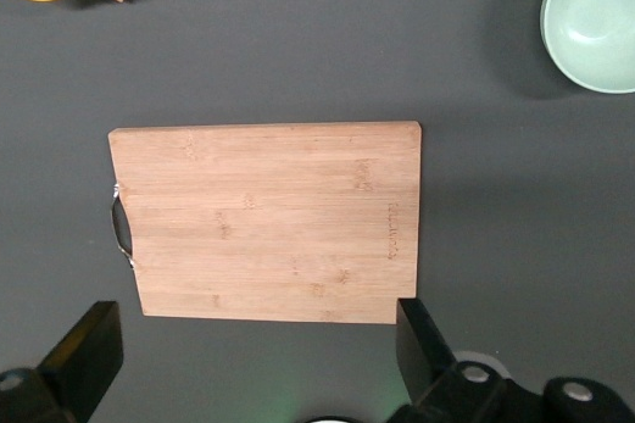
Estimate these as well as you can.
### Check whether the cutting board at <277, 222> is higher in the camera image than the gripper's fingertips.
yes

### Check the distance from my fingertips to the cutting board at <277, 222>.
about 35.6 cm

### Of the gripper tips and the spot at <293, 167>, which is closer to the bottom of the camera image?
the gripper tips

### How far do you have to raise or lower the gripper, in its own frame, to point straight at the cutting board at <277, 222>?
4.7 cm down

